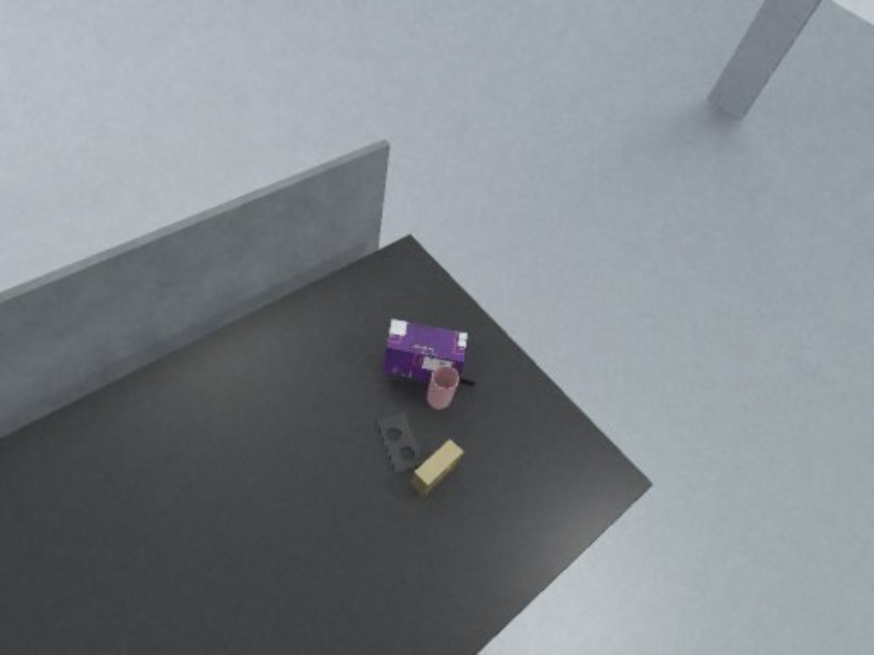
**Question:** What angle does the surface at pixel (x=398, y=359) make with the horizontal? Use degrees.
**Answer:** approximately 89 deg

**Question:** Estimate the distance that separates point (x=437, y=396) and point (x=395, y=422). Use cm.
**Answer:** approximately 9 cm

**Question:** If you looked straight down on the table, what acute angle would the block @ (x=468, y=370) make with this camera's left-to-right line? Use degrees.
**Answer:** approximately 76 deg

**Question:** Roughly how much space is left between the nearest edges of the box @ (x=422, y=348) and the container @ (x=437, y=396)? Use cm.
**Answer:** approximately 1 cm

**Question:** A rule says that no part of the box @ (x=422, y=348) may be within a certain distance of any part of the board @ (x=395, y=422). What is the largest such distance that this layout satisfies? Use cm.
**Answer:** approximately 8 cm

